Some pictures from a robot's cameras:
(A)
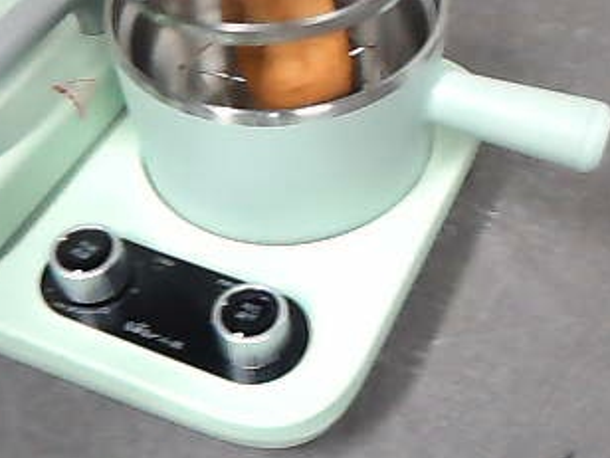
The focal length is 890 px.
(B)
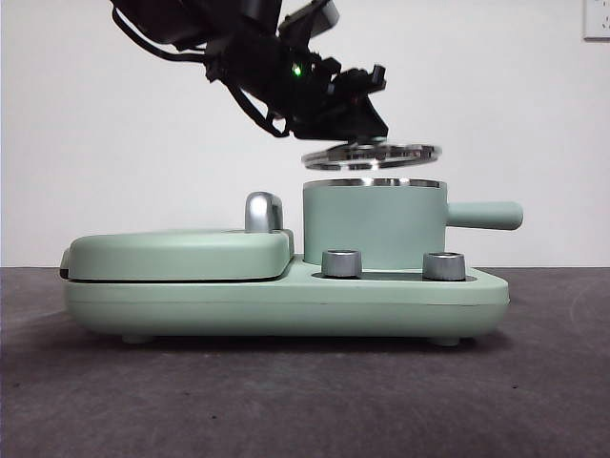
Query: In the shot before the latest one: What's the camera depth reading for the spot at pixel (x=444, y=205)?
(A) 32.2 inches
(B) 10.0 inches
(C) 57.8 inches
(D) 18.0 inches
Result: (D) 18.0 inches
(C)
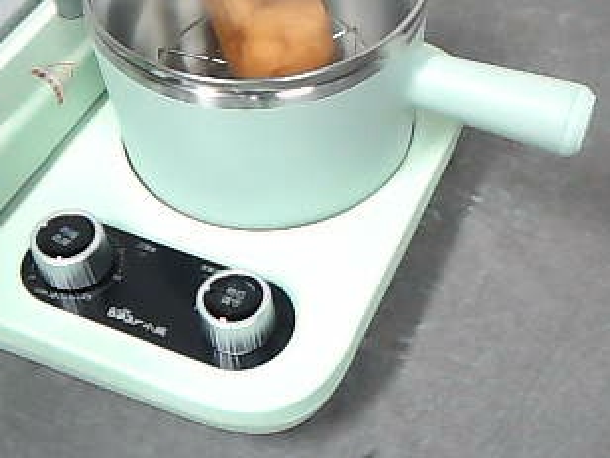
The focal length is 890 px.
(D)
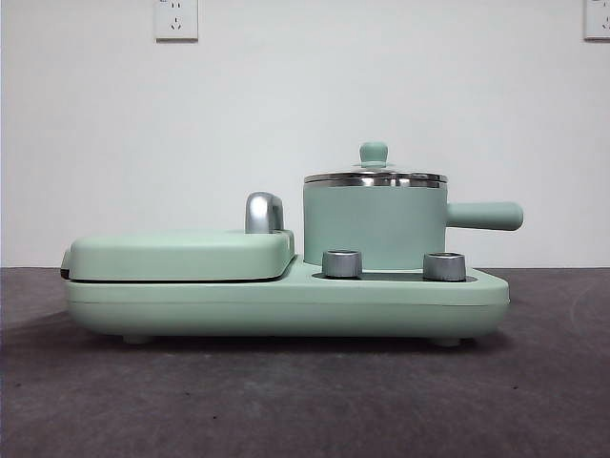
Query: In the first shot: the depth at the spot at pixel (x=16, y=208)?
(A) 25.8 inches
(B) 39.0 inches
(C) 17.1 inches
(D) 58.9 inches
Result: (C) 17.1 inches
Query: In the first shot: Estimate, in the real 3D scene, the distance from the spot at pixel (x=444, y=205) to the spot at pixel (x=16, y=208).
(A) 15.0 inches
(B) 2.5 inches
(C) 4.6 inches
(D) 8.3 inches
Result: (D) 8.3 inches
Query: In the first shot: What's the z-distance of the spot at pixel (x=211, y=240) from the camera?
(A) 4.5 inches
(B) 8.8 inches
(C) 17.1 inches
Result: (C) 17.1 inches
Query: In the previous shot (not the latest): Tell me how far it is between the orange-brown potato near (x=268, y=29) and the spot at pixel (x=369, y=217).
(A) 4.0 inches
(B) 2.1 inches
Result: (A) 4.0 inches
